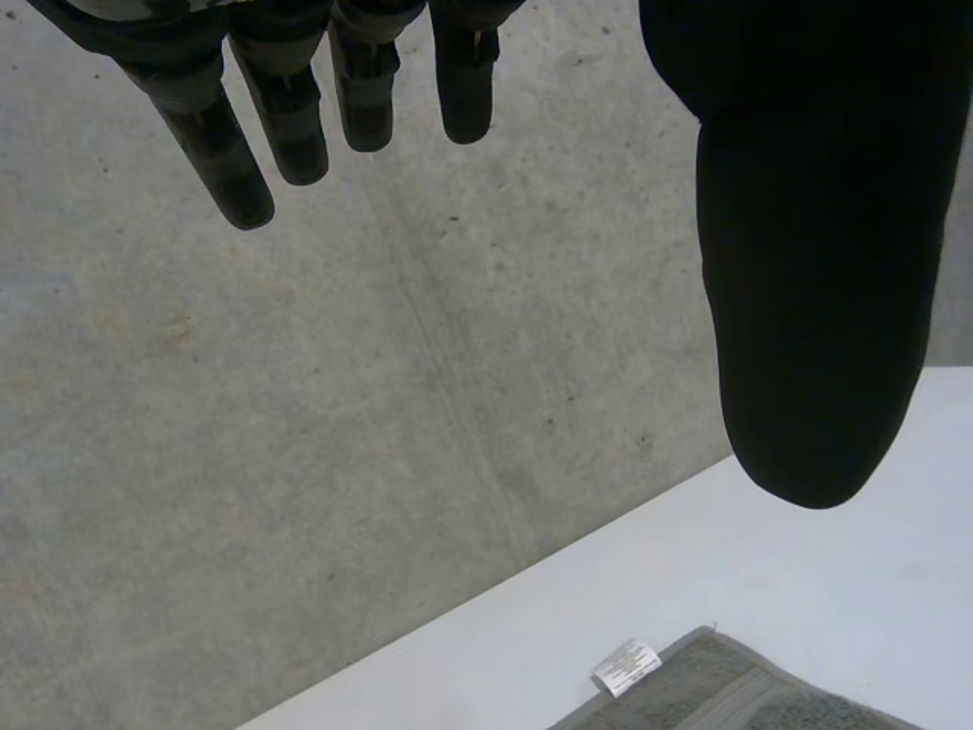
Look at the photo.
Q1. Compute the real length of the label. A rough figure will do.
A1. approximately 5 cm

